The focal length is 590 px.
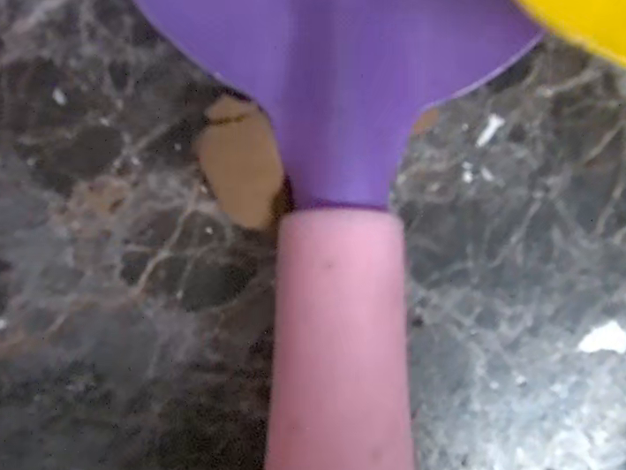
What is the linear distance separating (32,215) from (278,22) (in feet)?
0.146

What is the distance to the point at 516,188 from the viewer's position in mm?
93

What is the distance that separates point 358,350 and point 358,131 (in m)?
0.028

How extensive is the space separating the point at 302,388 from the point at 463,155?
1.67 inches

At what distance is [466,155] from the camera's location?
0.092m

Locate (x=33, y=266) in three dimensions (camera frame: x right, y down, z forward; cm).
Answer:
(-4.2, 0.5, 8.9)

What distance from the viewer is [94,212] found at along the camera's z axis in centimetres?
9.0

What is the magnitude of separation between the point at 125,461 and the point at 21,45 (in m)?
0.060

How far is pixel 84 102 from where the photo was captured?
0.291 ft

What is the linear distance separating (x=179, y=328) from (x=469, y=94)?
5.6 cm

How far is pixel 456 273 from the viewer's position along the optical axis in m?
0.093

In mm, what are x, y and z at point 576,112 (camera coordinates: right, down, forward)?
(41, -18, 93)

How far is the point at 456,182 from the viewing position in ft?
0.303

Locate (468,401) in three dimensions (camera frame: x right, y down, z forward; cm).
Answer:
(2.5, 2.5, 9.4)

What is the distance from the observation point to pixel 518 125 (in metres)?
0.092

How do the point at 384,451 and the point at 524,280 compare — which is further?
the point at 524,280

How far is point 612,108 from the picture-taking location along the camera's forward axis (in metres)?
0.093

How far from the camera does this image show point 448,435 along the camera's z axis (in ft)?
0.307

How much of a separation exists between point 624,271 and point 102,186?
8.2 centimetres
